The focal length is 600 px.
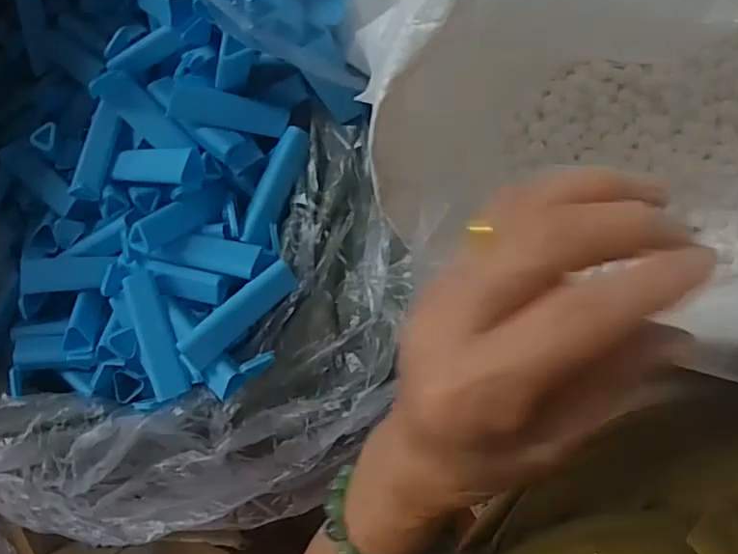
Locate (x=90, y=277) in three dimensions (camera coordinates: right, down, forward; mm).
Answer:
(-217, -9, 428)

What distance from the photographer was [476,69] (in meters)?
0.271

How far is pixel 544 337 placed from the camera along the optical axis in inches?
5.76

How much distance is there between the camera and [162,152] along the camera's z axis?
407 mm

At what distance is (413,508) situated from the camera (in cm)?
21.2

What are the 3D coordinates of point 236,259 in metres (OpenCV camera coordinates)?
(-0.092, -0.014, 0.404)

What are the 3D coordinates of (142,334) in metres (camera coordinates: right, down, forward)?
(-0.159, 0.033, 0.394)

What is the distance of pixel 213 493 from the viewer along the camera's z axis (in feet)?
1.365

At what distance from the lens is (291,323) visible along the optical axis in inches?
16.03

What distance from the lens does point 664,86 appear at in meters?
0.294

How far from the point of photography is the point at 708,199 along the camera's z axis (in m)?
0.287

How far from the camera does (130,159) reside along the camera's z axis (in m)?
0.417
